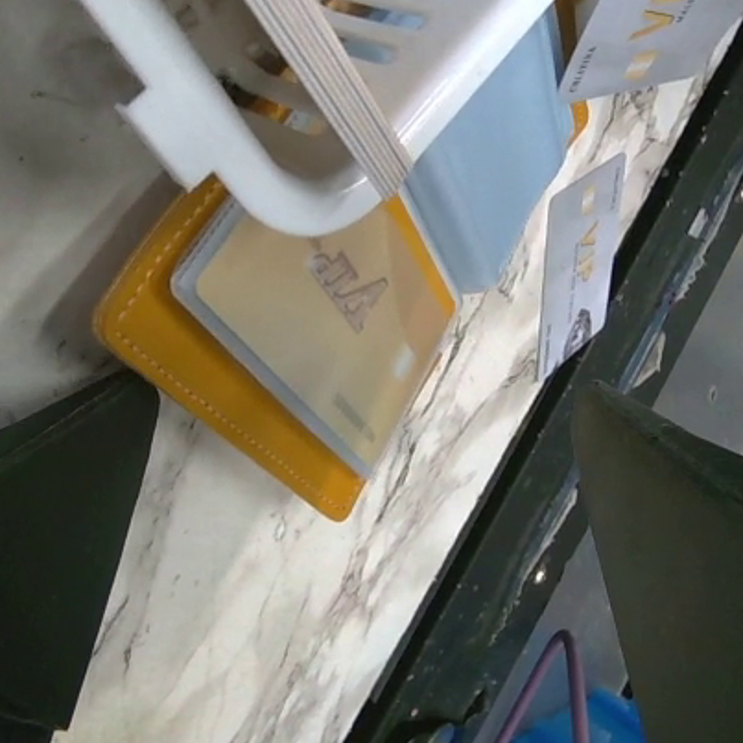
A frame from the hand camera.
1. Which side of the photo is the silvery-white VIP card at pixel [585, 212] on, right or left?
Right
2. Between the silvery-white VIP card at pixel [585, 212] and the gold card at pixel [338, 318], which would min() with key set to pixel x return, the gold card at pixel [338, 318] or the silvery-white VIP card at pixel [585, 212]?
The gold card
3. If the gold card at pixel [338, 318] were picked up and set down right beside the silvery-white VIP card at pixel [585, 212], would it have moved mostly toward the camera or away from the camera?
Away from the camera
